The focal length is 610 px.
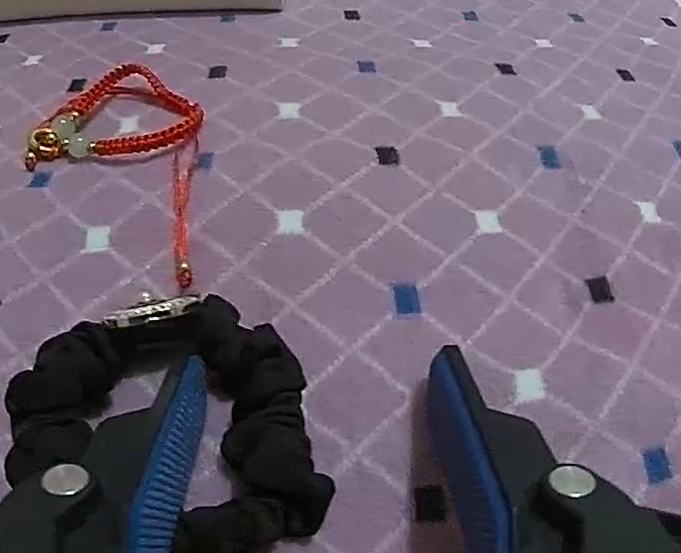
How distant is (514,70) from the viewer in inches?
8.53

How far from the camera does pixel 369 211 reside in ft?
0.542

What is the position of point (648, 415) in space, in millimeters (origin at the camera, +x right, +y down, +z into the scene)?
(71, 33, 126)

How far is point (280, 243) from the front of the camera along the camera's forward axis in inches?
6.18

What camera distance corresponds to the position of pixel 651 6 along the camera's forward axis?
265 mm

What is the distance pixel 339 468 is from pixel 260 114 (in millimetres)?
119

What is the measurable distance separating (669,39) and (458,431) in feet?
0.784

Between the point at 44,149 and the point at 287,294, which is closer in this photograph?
the point at 287,294

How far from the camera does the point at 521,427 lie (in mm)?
93

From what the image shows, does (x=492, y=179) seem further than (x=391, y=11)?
No

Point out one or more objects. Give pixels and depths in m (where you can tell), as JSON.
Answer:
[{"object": "purple bed", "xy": [610, 78], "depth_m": 0.216}, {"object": "black scrunchie", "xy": [274, 426], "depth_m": 0.108}, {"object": "red string bracelet", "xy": [124, 128]}]

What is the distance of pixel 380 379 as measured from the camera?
0.437 ft

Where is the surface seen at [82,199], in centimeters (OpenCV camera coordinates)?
(-7.5, -2.1, 16.6)

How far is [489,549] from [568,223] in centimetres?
11.3

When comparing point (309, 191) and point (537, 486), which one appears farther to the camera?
point (309, 191)

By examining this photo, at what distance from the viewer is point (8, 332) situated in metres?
0.135

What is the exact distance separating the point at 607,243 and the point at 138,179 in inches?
5.35

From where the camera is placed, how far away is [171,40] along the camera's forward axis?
0.746 feet
